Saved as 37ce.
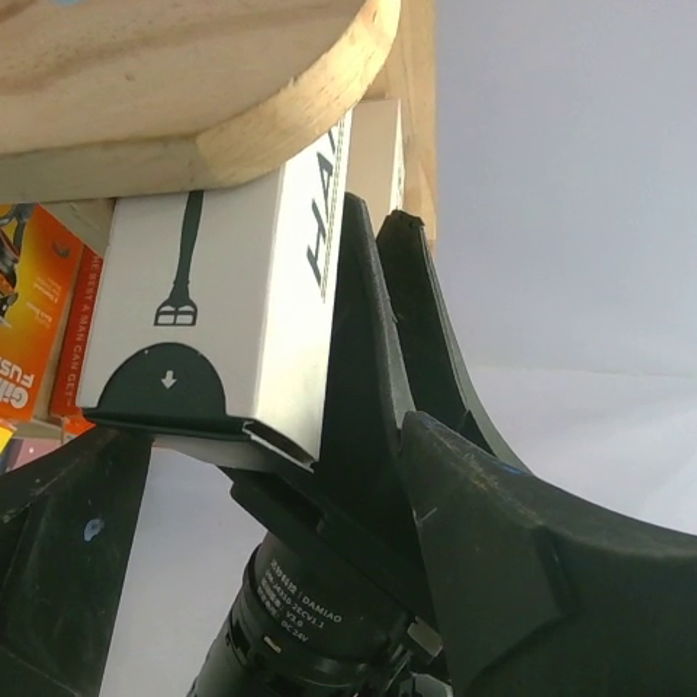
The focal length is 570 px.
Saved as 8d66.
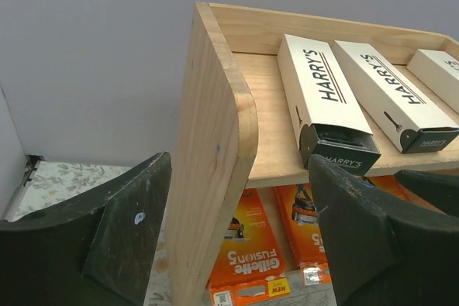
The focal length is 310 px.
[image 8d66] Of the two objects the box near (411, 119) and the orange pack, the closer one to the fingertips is the box.
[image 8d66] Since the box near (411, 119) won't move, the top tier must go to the right in the image to meet it.
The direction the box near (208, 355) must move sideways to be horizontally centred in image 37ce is right.
